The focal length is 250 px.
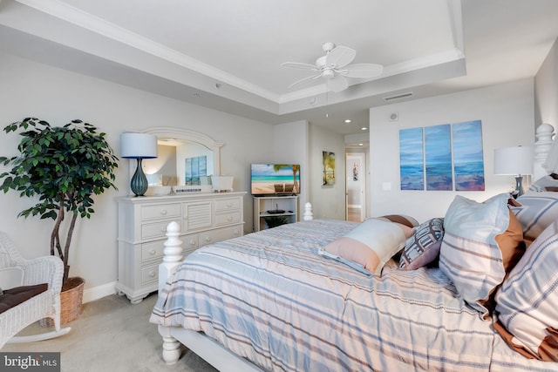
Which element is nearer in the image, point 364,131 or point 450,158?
point 450,158

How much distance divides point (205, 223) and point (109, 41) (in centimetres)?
220

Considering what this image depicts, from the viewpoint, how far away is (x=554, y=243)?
800 mm

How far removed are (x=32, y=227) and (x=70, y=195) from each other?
530 millimetres

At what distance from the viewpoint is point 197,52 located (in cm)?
296

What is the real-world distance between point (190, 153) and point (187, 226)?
3.89 ft

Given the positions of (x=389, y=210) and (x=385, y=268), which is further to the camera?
(x=389, y=210)

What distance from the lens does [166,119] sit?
3.50m

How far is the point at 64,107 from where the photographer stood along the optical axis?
2645 mm

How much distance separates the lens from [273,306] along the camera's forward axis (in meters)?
1.24

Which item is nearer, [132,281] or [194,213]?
[132,281]

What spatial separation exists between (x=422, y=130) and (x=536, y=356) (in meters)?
3.44

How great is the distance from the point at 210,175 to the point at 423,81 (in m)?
3.22

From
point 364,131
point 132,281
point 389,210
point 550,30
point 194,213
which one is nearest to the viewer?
point 550,30

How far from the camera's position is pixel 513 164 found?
7.73 ft

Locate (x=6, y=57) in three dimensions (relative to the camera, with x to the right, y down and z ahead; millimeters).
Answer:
(-2495, -1174, 2322)

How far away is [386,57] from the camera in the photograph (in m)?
3.12

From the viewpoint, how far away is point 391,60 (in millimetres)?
3184

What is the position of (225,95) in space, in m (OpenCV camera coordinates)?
(-0.76, -1.28, 3.58)

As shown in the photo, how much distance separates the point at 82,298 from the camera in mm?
2529

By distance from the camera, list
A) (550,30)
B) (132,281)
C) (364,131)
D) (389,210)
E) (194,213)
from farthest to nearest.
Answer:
(364,131), (389,210), (194,213), (132,281), (550,30)

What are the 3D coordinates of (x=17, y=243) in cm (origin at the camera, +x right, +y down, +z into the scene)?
(-245, 54, 237)

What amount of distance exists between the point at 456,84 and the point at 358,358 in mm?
3478
